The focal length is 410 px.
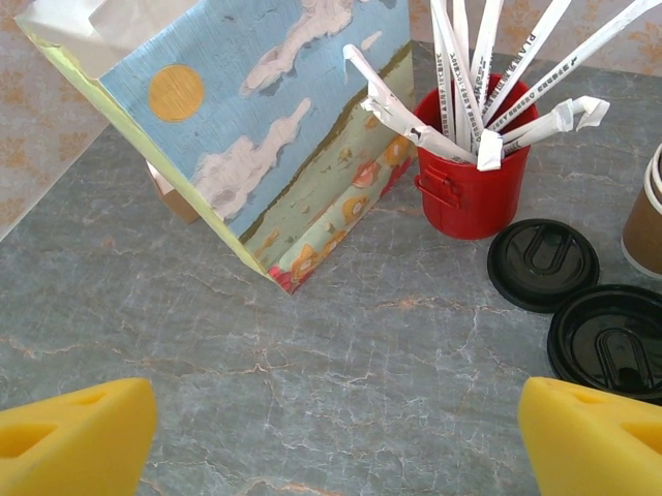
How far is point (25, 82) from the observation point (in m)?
0.583

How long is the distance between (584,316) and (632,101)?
263 mm

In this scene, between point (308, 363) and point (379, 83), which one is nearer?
point (379, 83)

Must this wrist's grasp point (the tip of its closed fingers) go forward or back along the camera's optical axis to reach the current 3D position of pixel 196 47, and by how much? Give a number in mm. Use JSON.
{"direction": "forward", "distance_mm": 107}

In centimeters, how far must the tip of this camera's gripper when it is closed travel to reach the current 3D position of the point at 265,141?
21.1

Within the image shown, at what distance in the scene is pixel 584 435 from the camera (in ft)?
0.231

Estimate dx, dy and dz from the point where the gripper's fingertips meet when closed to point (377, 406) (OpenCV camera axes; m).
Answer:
(0.035, 0.101, 0.245)

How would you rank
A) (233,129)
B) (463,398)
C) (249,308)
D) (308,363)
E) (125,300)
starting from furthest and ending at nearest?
(125,300) → (249,308) → (308,363) → (463,398) → (233,129)

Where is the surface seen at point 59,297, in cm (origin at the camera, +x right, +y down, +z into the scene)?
(-33.2, 6.3, 48.2)

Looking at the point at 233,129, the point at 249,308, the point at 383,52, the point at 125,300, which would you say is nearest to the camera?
the point at 233,129

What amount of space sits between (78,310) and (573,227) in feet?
1.752

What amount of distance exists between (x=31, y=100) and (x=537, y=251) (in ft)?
2.336

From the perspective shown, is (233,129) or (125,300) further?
(125,300)

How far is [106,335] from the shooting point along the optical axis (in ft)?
1.440

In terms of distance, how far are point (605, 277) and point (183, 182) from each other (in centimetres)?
34.4

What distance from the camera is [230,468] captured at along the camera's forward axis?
0.342m

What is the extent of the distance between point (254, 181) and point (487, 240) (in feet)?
0.753

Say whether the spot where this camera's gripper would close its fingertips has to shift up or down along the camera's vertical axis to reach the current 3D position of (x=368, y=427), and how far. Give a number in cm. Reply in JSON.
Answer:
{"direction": "down", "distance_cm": 11.6}

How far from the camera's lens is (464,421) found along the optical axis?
12.50 inches

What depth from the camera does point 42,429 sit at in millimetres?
70

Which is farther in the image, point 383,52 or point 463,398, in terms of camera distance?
point 463,398

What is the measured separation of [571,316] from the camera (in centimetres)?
30.4

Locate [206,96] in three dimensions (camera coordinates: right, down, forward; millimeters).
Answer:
(-70, -81, 220)

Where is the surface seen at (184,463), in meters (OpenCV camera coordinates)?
(-0.133, 0.193, 0.353)

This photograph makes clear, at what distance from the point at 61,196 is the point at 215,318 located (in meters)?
0.340

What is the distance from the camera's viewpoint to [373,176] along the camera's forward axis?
399mm

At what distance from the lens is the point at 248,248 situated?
32.1 cm
